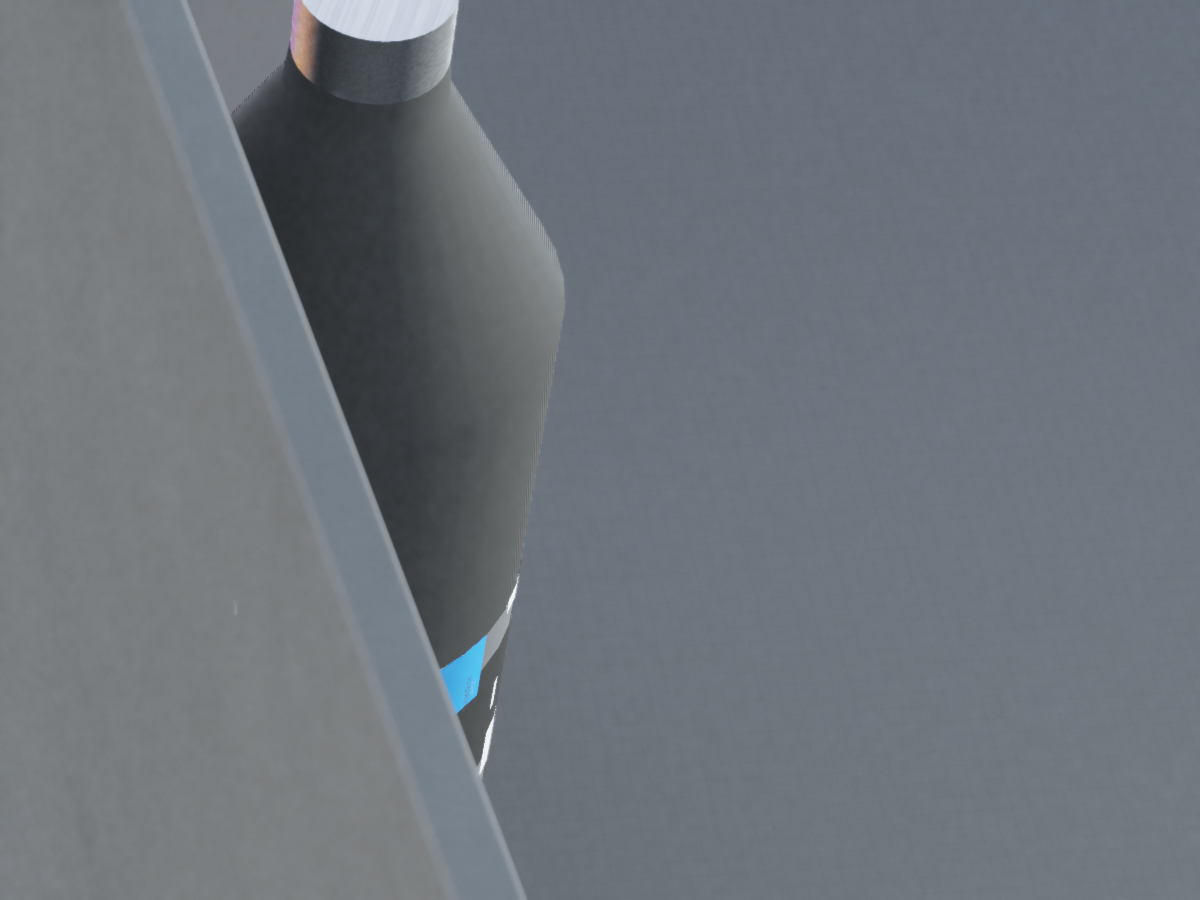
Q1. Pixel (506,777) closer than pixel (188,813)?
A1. no

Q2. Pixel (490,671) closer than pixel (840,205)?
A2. yes

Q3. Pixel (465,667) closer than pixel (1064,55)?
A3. yes

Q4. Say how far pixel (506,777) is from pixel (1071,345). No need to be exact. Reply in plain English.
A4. It comes to 0.4 meters.

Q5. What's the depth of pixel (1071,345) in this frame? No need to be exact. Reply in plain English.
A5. Roughly 2.1 meters from the viewpoint.

